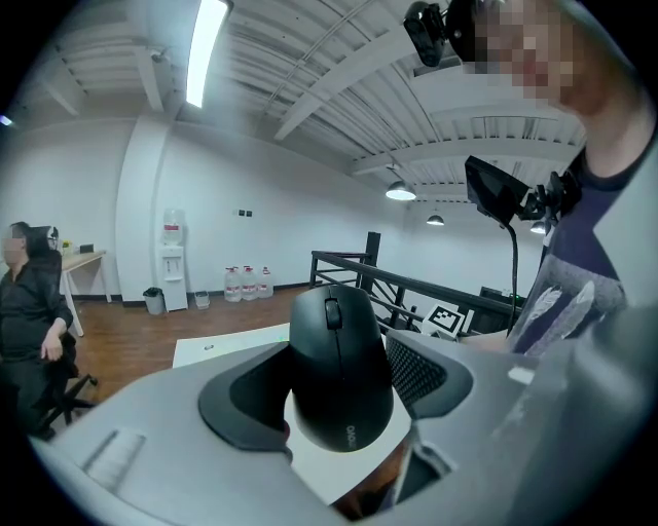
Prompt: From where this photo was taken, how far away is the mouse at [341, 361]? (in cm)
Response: About 8.5 cm.

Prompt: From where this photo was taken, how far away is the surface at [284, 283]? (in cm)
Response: About 292.9 cm.

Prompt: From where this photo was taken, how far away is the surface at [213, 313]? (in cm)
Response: About 171.6 cm.

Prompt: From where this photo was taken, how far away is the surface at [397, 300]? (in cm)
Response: About 376.3 cm.

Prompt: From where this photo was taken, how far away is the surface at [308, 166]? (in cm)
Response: About 278.8 cm.

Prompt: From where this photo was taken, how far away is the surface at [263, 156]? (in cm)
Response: About 223.2 cm.

